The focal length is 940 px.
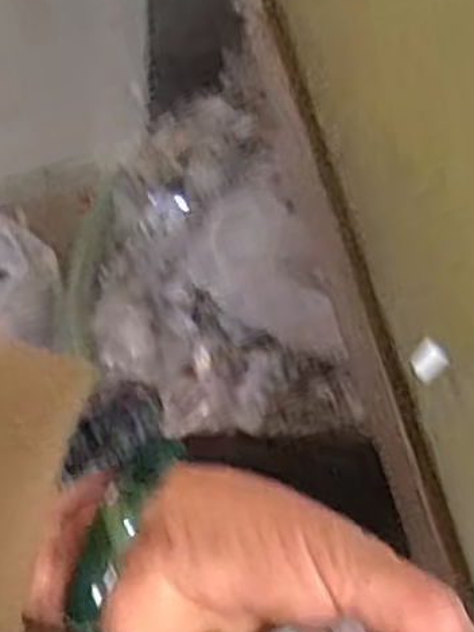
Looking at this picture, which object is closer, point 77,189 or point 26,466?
point 26,466

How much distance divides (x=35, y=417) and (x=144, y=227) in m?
0.586

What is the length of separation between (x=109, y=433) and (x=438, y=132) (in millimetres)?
205

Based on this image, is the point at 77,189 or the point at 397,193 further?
the point at 77,189

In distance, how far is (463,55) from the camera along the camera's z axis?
41.7 centimetres

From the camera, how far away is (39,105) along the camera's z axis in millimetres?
1331

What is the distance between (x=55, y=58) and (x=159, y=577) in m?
1.141

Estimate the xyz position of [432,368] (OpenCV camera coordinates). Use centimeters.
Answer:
(7.4, 2.1, 36.3)

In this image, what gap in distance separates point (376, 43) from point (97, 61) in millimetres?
939

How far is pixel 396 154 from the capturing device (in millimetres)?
405

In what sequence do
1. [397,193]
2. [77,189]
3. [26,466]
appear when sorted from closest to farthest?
[26,466]
[397,193]
[77,189]

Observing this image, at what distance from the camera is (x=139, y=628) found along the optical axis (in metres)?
0.267

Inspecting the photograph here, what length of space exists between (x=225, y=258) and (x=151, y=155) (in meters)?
0.242

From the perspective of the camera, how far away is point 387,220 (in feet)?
1.274

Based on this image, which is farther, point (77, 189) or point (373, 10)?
point (77, 189)

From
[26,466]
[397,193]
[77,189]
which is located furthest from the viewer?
[77,189]

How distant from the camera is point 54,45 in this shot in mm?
1298

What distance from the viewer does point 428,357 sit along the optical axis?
1.191 ft

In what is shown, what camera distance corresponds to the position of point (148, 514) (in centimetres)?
26.7

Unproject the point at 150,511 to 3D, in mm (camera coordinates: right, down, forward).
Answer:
(-25, 56, 268)

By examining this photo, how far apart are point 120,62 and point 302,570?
113.8cm

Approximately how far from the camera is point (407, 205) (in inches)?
15.52

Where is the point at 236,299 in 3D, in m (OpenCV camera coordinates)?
(-0.001, -0.011, 0.696)
